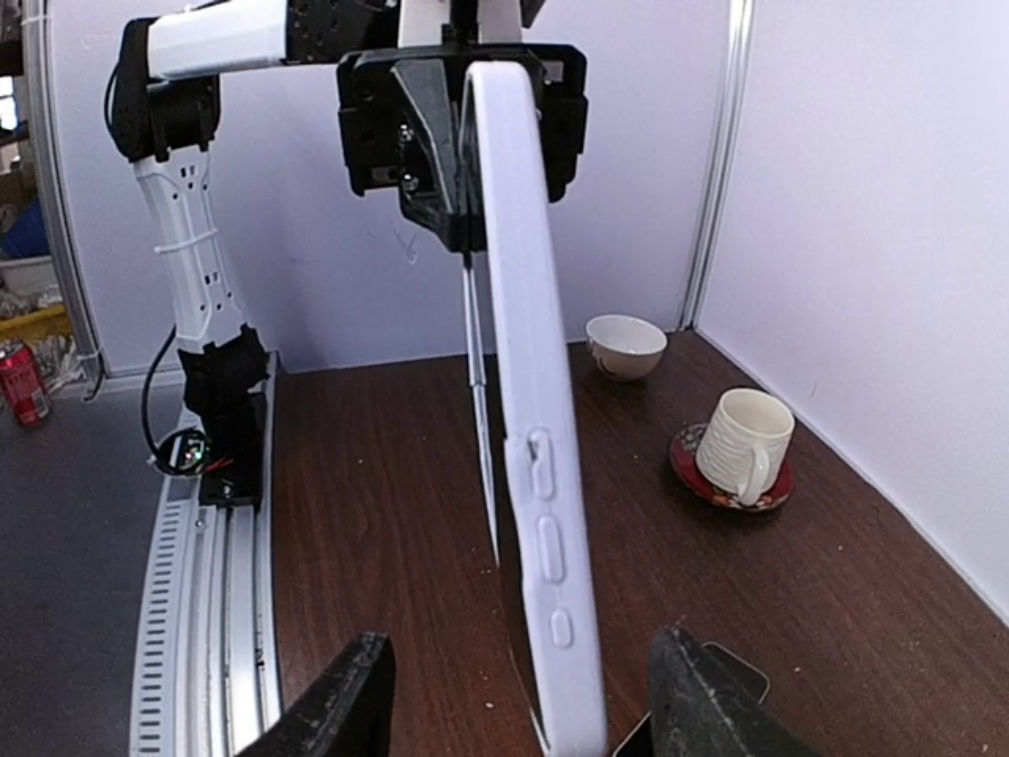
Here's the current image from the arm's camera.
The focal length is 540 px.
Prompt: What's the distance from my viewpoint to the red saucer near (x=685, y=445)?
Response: 617 mm.

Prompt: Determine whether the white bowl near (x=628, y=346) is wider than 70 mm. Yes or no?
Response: Yes.

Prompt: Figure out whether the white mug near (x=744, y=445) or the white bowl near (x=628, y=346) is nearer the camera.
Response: The white mug.

